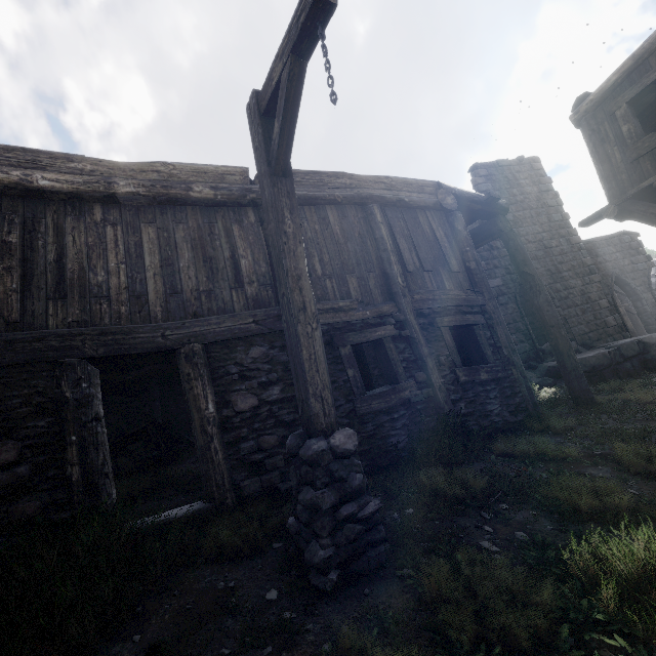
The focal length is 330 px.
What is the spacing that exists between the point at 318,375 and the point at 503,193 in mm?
16430

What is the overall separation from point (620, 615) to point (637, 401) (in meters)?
7.57

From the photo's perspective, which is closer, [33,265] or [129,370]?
[33,265]

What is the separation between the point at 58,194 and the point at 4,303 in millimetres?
1785

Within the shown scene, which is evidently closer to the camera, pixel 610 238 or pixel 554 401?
pixel 554 401

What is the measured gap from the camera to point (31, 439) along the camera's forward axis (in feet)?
13.0

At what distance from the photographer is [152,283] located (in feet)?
16.4

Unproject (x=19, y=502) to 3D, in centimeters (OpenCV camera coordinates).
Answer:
(-353, 200, 376)

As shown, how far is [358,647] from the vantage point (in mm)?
2094

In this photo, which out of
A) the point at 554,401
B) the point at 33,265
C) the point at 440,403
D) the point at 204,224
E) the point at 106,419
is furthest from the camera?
the point at 106,419

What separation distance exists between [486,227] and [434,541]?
28.2ft

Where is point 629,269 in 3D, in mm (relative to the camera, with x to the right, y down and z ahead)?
(16221, -3167, 17625)

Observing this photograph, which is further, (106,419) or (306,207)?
(106,419)

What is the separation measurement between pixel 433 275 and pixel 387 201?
1938 millimetres

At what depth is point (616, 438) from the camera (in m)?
5.61

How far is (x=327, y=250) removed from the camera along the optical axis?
639 cm

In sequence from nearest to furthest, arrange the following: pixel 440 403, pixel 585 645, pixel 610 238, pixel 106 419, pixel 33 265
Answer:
pixel 585 645 → pixel 33 265 → pixel 440 403 → pixel 106 419 → pixel 610 238

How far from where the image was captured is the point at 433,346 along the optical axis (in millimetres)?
6758

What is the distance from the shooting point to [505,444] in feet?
17.9

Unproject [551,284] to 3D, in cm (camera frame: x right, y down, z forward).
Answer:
(1001, -195, 1466)

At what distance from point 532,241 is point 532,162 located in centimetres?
468

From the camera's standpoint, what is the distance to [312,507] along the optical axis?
9.74ft

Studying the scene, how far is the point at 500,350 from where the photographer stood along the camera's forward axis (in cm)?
748
